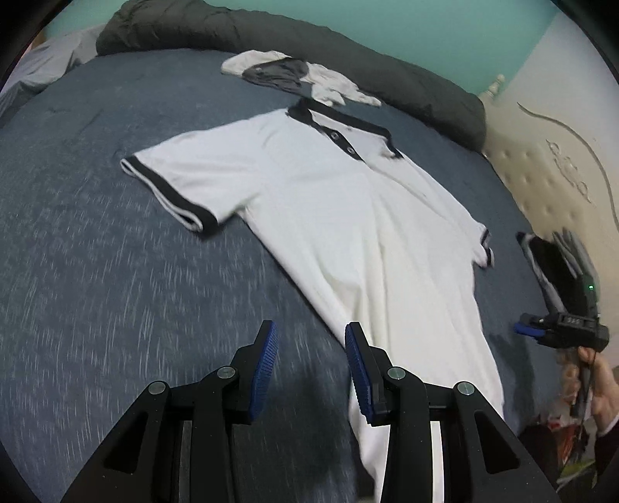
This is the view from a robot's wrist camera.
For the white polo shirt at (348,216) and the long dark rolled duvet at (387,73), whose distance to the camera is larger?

The long dark rolled duvet

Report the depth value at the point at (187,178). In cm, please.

Approx. 22.4 cm

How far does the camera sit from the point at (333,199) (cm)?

Approx. 30.3 cm

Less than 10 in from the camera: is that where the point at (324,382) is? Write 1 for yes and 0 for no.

1

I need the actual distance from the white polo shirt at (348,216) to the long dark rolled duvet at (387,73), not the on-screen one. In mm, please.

Approx. 852 mm

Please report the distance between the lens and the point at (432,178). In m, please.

Approx. 0.500 m

